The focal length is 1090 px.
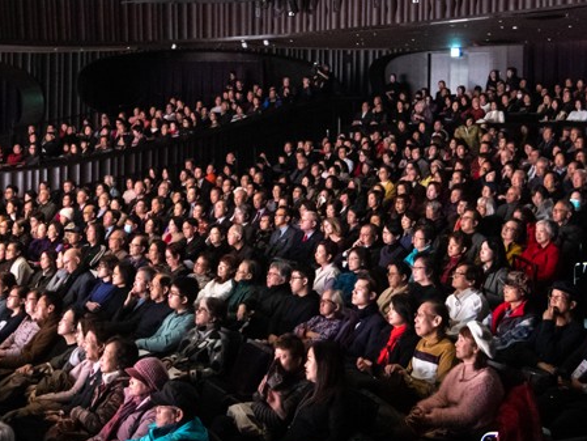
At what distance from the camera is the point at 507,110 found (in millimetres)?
13009

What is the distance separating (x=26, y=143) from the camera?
16157mm

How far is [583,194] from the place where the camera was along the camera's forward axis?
7488mm

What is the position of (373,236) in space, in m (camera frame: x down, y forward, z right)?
(0.10, 7.29, 0.52)

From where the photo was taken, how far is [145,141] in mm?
14111

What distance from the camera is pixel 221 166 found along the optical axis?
45.6 feet

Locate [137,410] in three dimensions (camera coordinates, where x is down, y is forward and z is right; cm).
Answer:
(77, 444, -64)

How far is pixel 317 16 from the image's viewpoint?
48.5 ft

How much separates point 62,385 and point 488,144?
6.35m

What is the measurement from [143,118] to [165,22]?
1.58 m

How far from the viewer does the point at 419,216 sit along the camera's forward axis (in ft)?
25.3

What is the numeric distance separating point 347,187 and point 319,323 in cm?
413

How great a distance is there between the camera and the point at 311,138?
52.0 ft

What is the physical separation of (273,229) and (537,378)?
168 inches

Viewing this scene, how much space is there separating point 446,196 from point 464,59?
9401 mm

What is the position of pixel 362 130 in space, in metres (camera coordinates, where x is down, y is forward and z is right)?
(-1.19, 14.23, 0.89)

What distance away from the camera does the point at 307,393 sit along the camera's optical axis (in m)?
4.37
